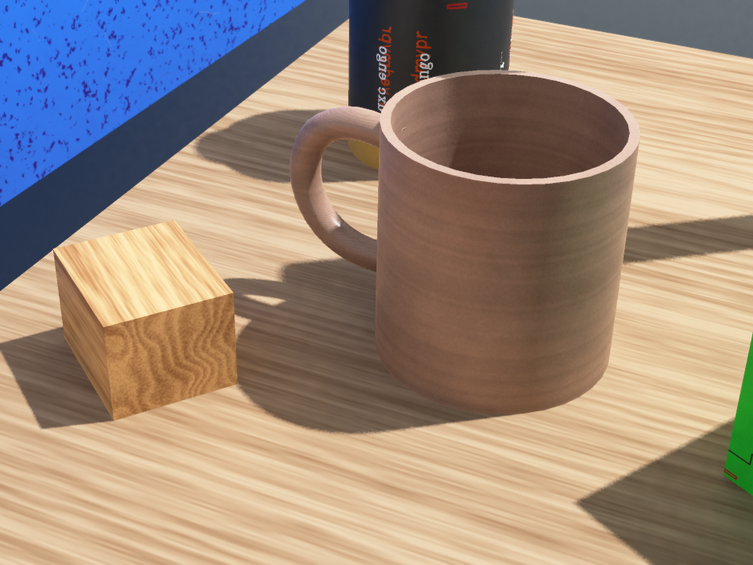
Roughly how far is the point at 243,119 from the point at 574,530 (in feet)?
0.864

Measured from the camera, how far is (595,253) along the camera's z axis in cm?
37.1

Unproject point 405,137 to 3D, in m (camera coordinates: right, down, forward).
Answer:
(0.009, -0.043, 0.403)

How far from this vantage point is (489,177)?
13.89 inches

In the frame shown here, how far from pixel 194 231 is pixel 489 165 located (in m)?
0.113

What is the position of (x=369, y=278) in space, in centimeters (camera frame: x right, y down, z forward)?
(-0.3, -0.1, 45.2)

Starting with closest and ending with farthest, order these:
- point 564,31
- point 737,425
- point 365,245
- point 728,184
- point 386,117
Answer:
point 737,425, point 386,117, point 365,245, point 728,184, point 564,31

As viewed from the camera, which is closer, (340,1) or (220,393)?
(220,393)

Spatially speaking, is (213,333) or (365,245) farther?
(365,245)

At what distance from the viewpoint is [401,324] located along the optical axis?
1.284ft

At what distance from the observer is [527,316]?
373 millimetres

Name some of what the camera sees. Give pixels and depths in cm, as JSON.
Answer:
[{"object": "mug", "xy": [484, 247], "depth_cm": 36.2}]

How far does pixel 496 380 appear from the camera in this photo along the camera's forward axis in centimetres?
38.5

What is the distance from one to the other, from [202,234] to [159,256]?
0.249 feet

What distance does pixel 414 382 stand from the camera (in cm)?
39.7

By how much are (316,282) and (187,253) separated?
0.061 meters

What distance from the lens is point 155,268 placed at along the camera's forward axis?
393 mm

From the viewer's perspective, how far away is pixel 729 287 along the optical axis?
0.451 m
